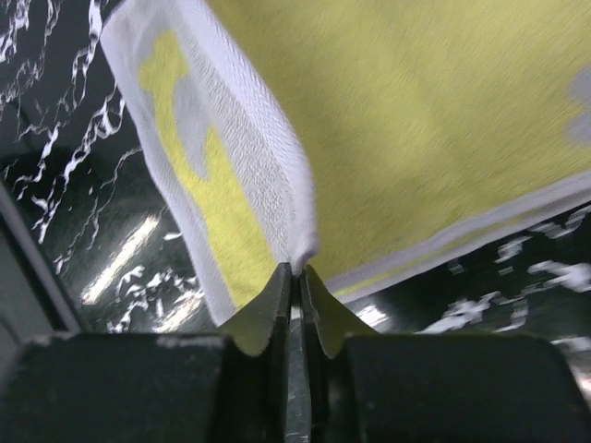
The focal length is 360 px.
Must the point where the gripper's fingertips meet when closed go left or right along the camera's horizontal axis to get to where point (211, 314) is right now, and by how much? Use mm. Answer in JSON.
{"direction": "left", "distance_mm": 56}

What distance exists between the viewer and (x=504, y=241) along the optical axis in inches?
6.48

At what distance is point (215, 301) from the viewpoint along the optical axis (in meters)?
0.232

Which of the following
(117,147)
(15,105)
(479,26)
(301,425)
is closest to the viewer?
(479,26)

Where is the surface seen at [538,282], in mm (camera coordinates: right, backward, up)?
(107, -160, -26)

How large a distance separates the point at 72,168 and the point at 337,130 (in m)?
0.227

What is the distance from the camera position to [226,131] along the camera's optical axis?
0.211 meters

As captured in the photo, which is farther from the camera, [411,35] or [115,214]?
[115,214]

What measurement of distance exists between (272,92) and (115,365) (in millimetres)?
194

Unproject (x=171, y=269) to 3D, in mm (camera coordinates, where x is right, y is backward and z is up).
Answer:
(-89, -251, -31)

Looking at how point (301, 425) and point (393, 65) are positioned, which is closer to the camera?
point (393, 65)

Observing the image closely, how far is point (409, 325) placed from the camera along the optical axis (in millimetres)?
185

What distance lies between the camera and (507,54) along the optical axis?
0.520 feet

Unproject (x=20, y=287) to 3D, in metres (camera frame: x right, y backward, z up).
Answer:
(-0.255, -0.328, -0.057)

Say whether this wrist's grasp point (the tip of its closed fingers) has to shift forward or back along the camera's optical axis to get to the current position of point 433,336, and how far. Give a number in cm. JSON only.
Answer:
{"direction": "back", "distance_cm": 11.5}

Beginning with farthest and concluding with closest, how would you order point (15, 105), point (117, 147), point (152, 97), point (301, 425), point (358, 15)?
point (15, 105)
point (117, 147)
point (152, 97)
point (301, 425)
point (358, 15)

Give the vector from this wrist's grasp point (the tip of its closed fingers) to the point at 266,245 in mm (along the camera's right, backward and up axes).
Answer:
(-17, -60, 8)

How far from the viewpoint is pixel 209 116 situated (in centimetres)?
21.9

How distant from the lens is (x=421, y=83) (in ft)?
0.569

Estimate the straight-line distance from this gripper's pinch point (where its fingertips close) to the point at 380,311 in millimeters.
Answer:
66

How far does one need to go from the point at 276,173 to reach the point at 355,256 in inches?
2.37

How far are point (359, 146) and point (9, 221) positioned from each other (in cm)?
33.7

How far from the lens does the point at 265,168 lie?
0.641ft

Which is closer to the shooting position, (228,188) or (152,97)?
(228,188)

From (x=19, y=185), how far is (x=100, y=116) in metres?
0.122

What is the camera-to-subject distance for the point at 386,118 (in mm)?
181
